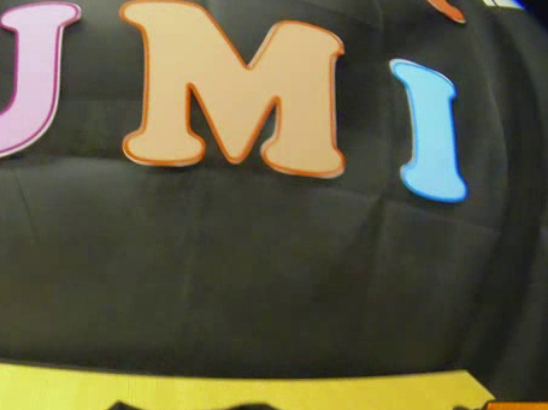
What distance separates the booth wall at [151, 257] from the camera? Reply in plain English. The depth is 19.8 inches.
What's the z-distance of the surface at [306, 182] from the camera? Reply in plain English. The surface at [306, 182] sits about 22.8 inches away.
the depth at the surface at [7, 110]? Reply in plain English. Looks like 16.4 inches.
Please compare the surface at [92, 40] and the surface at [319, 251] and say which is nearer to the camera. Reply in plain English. Should be the surface at [92, 40].
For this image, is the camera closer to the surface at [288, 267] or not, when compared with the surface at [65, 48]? No.
